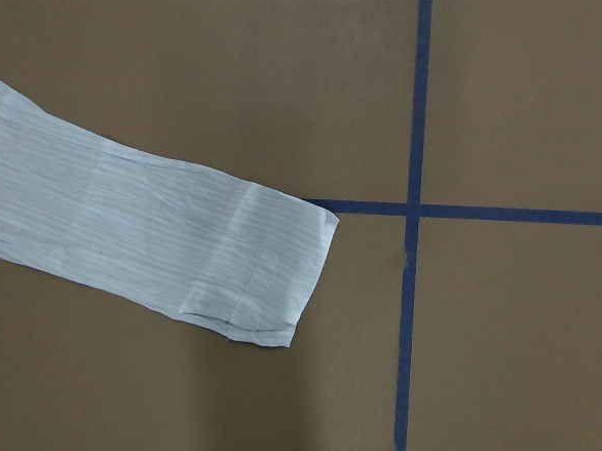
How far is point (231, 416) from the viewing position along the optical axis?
37.7 centimetres

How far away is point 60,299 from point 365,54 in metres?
0.316

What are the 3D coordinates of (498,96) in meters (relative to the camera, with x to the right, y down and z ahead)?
(0.150, -0.098, 0.360)

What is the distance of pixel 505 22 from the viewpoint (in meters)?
0.359

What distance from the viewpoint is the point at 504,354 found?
0.359 metres

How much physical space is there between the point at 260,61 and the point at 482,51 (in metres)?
0.171

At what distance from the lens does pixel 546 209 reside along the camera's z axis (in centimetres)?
35.7

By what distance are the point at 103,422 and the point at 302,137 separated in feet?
0.925

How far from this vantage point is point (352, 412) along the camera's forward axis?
0.369m

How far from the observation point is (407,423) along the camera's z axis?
36.5 centimetres

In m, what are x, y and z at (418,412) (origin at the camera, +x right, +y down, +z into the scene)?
(0.090, 0.143, 0.364)

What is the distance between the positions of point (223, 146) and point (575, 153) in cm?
26.9

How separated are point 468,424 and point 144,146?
0.334 meters

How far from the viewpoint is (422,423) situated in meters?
0.364

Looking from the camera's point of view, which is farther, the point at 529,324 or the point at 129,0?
the point at 129,0

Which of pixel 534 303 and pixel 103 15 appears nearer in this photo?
pixel 534 303

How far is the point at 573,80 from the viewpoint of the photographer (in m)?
0.355

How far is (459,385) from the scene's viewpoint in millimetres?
362

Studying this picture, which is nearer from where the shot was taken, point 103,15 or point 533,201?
point 533,201

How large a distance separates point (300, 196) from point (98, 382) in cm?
22.4

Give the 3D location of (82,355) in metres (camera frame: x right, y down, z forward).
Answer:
(-0.179, 0.107, 0.389)
